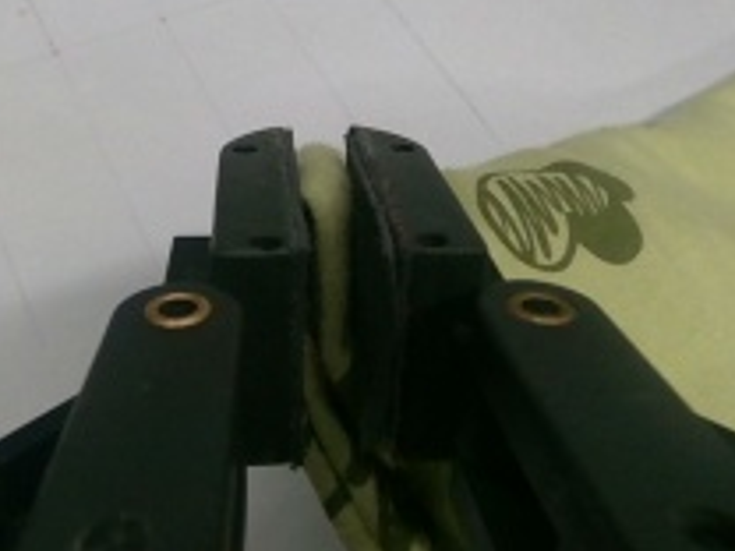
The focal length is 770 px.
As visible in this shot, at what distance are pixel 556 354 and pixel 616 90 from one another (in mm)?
162

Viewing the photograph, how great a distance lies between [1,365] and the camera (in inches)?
5.94

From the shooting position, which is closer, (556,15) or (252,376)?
(252,376)

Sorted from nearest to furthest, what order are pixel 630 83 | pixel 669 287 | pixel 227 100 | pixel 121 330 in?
pixel 121 330
pixel 669 287
pixel 227 100
pixel 630 83

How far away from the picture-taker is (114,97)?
18.6cm

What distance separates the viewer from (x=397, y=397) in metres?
0.085

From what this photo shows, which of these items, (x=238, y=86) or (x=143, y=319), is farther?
(x=238, y=86)

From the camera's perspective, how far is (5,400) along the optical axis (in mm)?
148

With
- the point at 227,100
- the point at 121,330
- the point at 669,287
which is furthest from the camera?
the point at 227,100

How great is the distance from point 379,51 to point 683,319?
104 mm

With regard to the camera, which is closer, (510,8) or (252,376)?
(252,376)

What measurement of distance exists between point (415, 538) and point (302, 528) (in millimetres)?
65

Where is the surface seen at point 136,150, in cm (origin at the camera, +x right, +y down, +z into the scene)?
(-5.6, -3.0, 18.0)

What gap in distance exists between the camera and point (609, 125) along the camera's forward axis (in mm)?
208

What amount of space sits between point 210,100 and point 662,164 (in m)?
0.111

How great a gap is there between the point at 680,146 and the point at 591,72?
3.5cm

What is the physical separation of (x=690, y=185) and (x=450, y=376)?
129 mm

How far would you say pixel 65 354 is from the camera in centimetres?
15.4

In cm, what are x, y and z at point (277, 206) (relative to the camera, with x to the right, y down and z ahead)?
(-1.1, -0.8, 9.1)

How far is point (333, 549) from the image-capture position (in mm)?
148

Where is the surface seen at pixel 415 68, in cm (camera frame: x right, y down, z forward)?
(1.2, -5.6, 20.7)

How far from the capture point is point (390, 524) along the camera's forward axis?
8.9 cm

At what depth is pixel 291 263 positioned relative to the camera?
8.3cm
